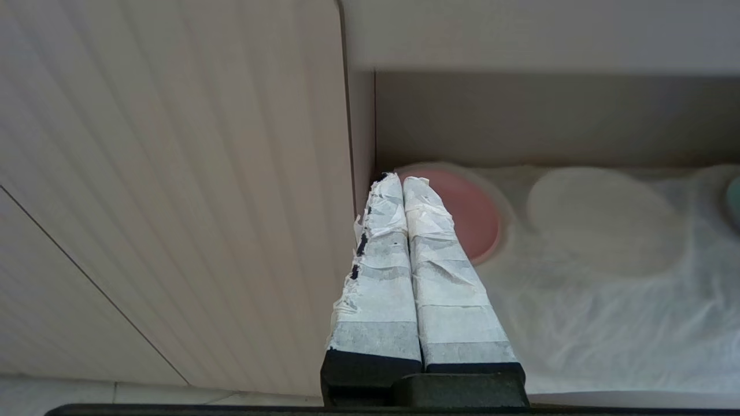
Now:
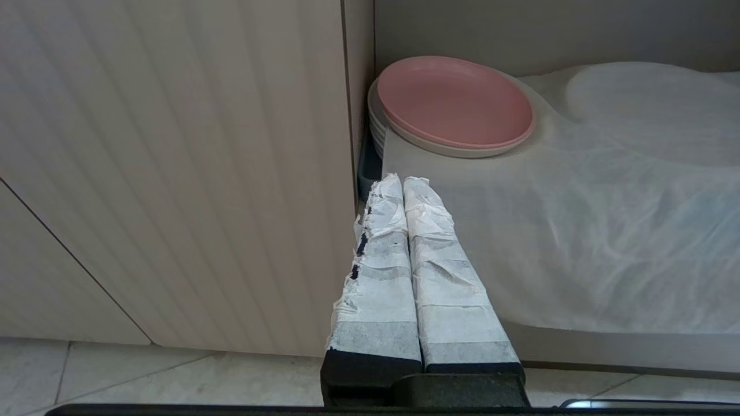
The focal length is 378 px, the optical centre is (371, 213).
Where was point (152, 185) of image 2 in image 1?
[209, 289]
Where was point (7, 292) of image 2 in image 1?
[76, 347]
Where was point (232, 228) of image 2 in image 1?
[267, 316]
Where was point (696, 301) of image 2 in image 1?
[627, 368]
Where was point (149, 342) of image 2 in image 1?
[185, 382]
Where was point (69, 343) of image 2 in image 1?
[115, 383]
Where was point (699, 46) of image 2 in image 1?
[639, 151]
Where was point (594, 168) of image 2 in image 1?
[542, 275]
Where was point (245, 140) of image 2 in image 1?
[284, 268]
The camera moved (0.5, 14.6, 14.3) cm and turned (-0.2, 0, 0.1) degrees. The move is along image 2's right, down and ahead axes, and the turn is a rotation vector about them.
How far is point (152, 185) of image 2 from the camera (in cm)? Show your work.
Match in image 1: (209, 289)
Lens distortion: small
Corrected for the turn = (209, 289) rotated by (0.2, 0, -0.1) degrees = (209, 288)
Disparity in y = 288 - 185 = 103 px
Pixels from centre = 288 - 213 = 75 px
Depth = (focal length * move down - pixels from centre * move ahead) / disparity = (378 * 14.6 - 75 * 14.3) / 103 = (5518.8 - 1072.5) / 103 = 4446.3 / 103 = 43.2 cm
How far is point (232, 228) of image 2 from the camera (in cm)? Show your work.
Match in image 1: (267, 316)
Lens distortion: small
Corrected for the turn = (267, 316) rotated by (0.2, 0, -0.1) degrees = (267, 315)
Disparity in y = 315 - 228 = 87 px
Pixels from centre = 315 - 213 = 102 px
Depth = (focal length * move down - pixels from centre * move ahead) / disparity = (378 * 14.6 - 102 * 14.3) / 87 = (5518.8 - 1458.6) / 87 = 4060.2 / 87 = 46.7 cm
